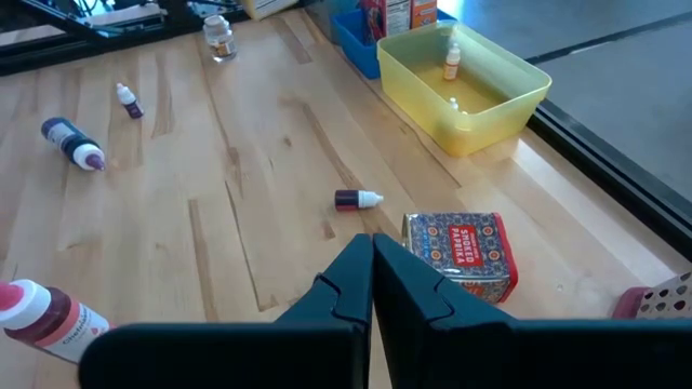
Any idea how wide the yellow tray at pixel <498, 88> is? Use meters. 0.205m
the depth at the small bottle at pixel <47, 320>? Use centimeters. 22.4cm
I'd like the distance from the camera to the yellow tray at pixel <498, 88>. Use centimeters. 45.0cm
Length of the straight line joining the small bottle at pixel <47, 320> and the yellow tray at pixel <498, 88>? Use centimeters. 50.1cm
